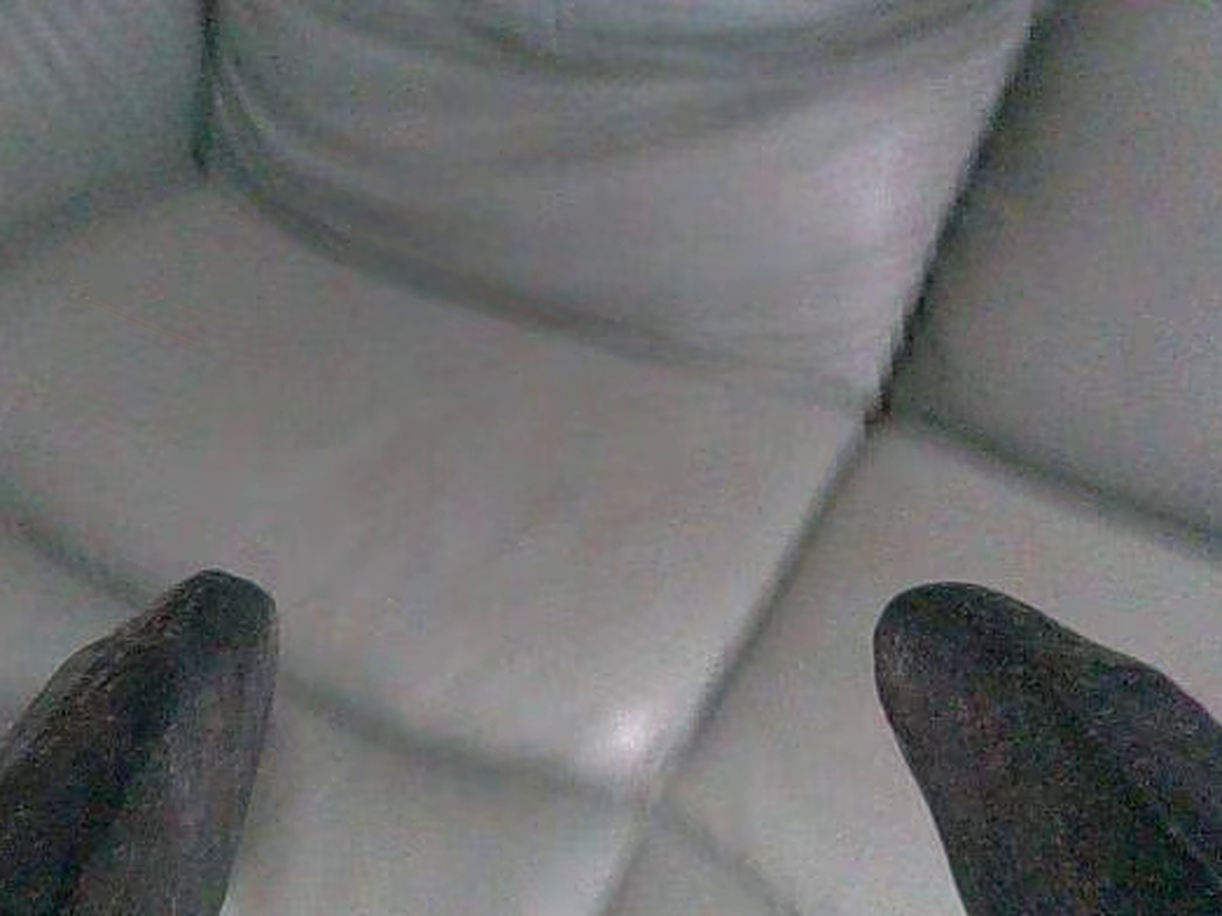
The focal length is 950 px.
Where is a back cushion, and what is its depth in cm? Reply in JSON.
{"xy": [716, 181], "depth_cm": 50.2}
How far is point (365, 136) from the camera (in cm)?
54.5
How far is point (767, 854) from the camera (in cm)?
41.1
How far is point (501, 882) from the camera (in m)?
0.38
